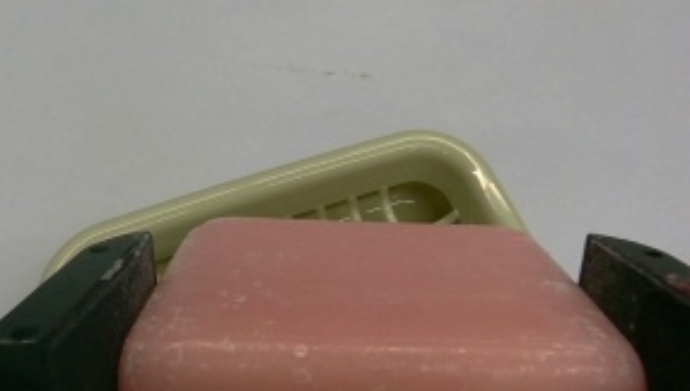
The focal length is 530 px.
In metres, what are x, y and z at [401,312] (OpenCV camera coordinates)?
(0.008, 0.017, 0.077)

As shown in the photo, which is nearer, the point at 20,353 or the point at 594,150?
the point at 20,353

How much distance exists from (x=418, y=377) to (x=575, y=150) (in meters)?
0.15

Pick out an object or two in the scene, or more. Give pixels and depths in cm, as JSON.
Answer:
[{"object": "pale yellow-green slotted soap dish", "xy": [430, 165], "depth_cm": 15.0}]

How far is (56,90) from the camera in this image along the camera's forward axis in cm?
18.9

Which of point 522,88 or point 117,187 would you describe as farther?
point 522,88

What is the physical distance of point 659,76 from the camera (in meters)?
0.21

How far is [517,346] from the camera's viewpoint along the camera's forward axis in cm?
7.2

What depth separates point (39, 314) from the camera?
6.3 cm

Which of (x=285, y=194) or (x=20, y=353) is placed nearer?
(x=20, y=353)

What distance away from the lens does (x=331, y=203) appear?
14.9 cm

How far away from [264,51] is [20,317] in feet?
0.52

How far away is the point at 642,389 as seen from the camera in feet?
0.24

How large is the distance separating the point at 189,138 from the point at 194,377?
12.9cm

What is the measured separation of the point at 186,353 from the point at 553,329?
0.05 m

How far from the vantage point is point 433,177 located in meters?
0.15

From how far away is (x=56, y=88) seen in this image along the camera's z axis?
190 millimetres

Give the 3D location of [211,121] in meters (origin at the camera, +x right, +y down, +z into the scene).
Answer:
(-0.048, -0.026, 0.187)
